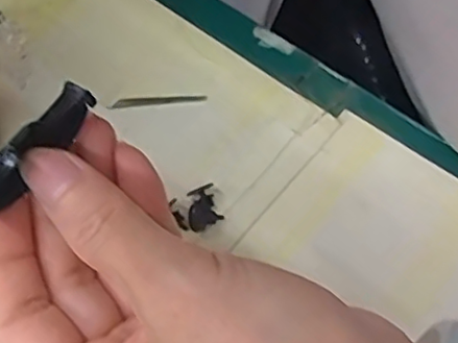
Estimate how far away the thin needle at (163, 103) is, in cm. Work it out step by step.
Endpoints: (107, 105), (206, 97)
Physical size ≈ 4.1 cm
Size in pixels = √((206 − 107)² + (105 − 97)²) = 99 px
Focal length ≈ 650 px
Depth = focal length × physical size ÷ size in pixels = 650 × 4.1 ÷ 99 = 26.9 cm
